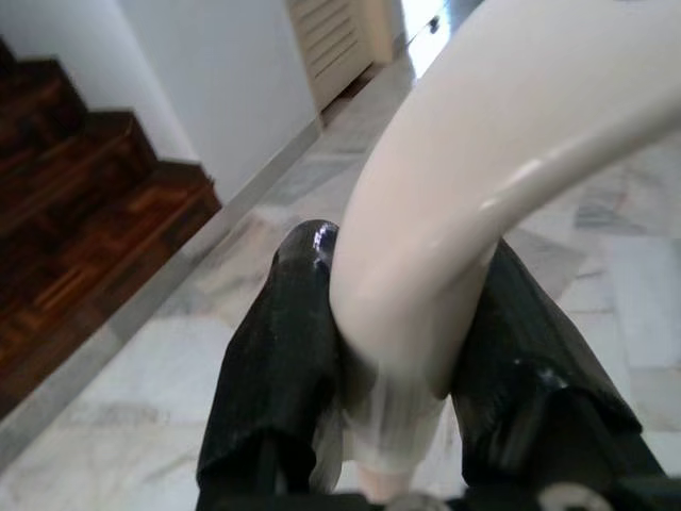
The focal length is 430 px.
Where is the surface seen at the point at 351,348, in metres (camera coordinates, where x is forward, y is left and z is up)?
(0.064, -0.001, -0.015)

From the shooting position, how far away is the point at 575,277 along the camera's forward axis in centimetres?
95.9

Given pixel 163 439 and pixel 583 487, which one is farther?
pixel 163 439

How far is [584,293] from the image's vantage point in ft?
3.046

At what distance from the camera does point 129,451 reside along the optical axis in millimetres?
890

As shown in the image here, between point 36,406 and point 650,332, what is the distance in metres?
1.316

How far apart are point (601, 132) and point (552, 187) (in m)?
0.010

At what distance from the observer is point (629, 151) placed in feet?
0.224

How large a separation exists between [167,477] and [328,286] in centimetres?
94.8

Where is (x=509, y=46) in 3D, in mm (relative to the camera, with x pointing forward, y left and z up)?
(71, -28, 34)

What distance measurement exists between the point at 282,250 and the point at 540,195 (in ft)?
0.148

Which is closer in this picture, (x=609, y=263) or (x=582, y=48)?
(x=582, y=48)

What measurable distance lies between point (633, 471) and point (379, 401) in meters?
0.041

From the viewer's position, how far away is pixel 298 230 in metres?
0.086

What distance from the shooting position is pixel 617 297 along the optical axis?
906 millimetres

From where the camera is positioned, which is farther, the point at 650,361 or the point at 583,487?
the point at 650,361

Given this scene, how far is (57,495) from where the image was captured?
85.8cm

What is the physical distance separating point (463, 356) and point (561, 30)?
0.174 feet

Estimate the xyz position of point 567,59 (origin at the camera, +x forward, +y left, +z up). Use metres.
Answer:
(0.067, -0.035, 0.030)

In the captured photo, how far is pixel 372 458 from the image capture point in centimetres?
8.7

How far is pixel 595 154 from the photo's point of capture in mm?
66
